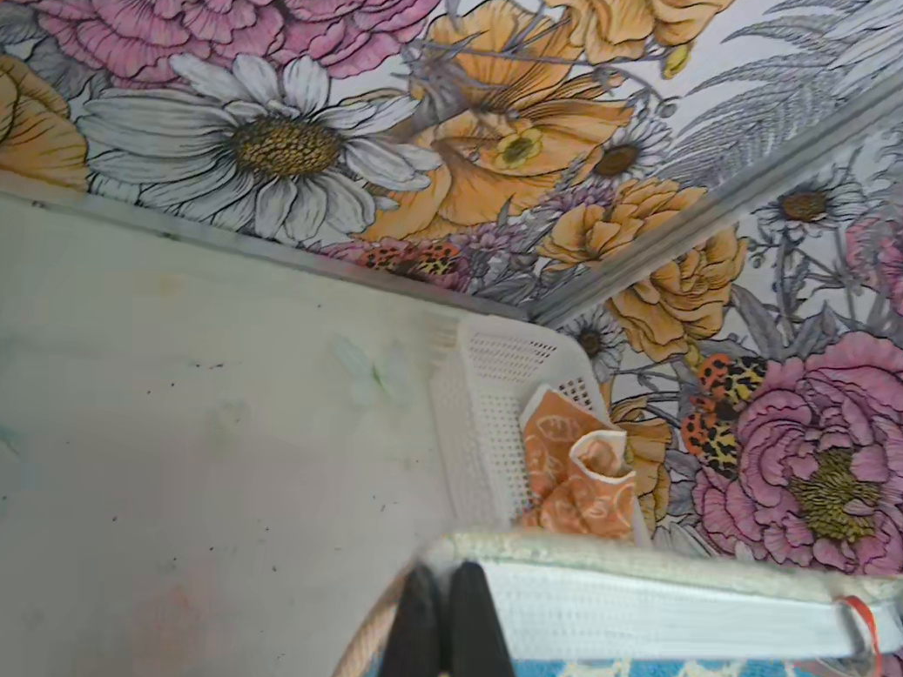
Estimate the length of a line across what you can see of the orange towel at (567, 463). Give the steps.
Physical span: about 12.9 cm
Edge pixels: (527, 462), (628, 465)
Span in the image = sqrt((628 - 527)^2 + (465 - 462)^2) = 101 px
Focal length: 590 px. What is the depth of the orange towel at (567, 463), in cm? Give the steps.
Distance from the camera = focal length * physical span / span in the image = 590 * 12.9 / 101 = 75.4 cm
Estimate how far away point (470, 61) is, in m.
0.55
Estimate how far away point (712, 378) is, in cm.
82.0
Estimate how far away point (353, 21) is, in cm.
49.1
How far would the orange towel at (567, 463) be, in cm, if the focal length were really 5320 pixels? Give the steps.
Distance from the camera = focal length * physical span / span in the image = 5320 * 12.9 / 101 = 679.5 cm
